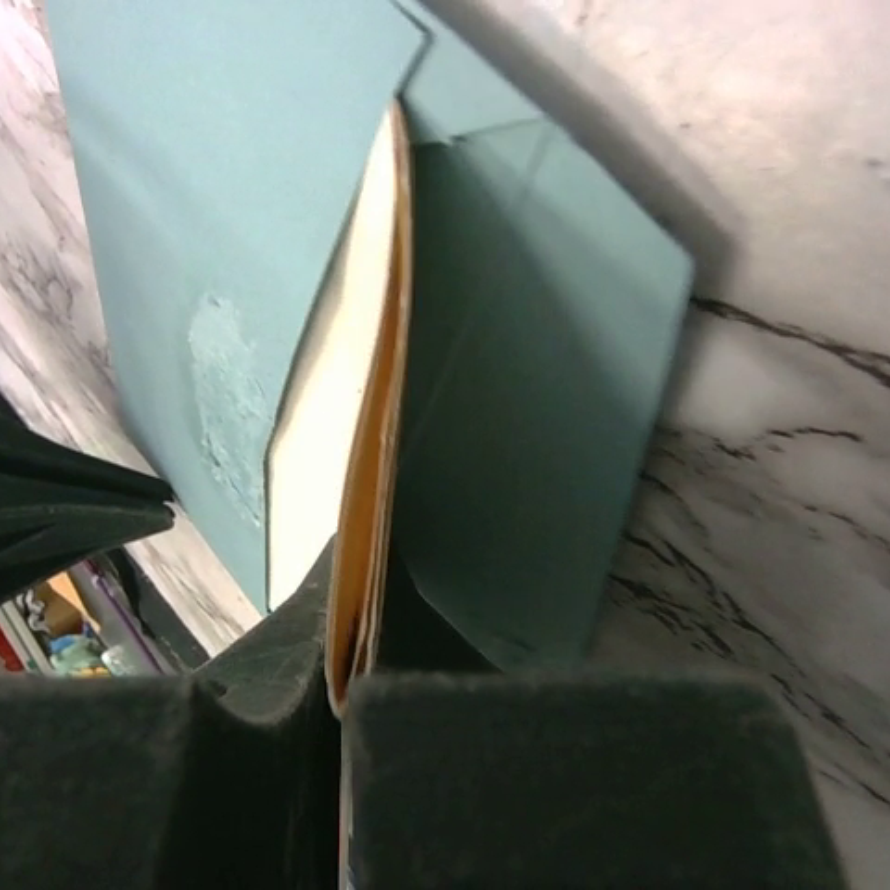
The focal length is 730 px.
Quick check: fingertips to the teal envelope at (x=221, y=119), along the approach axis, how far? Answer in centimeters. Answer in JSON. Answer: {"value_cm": 3.4}
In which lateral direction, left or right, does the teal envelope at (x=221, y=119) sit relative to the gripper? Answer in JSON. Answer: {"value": "left"}
